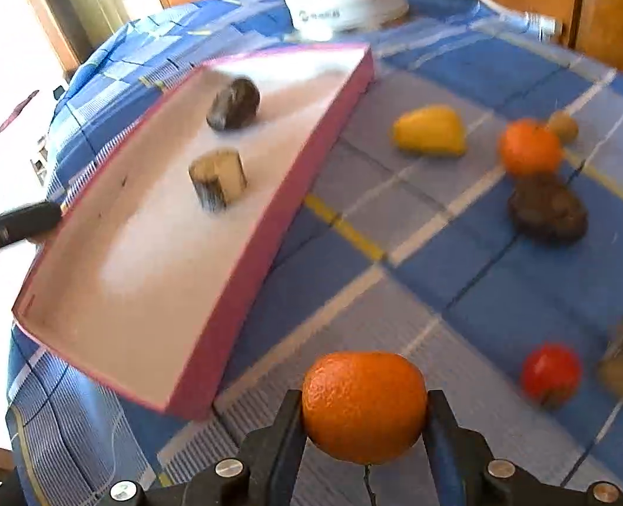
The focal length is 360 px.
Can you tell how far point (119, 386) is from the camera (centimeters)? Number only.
14.0

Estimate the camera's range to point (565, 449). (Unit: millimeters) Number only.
106

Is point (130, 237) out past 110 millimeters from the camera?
yes

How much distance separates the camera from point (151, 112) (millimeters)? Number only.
301

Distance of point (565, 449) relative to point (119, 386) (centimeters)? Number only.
19.8

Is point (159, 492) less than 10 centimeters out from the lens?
yes

